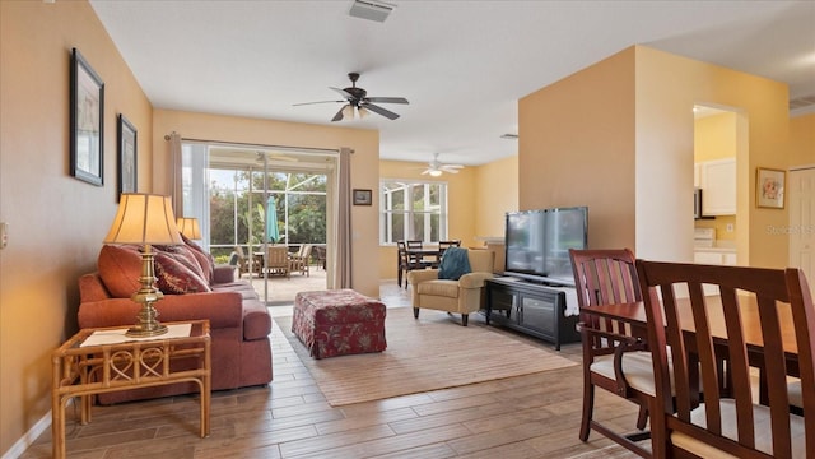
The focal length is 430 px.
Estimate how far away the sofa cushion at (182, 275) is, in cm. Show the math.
Edges: (157, 251), (206, 292)
True size ~ 42.7 cm
Apparent size = sqrt((206 - 157)**2 + (292 - 251)**2) = 64 px
Distance = focal length * true size / apparent size = 430 * 42.7 / 64 = 286.9 cm
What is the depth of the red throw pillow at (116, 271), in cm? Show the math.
Edges: (119, 245), (119, 298)
True size ~ 32.7 cm
Apparent size = 298 - 245 = 53 px
Distance = focal length * true size / apparent size = 430 * 32.7 / 53 = 265.3 cm
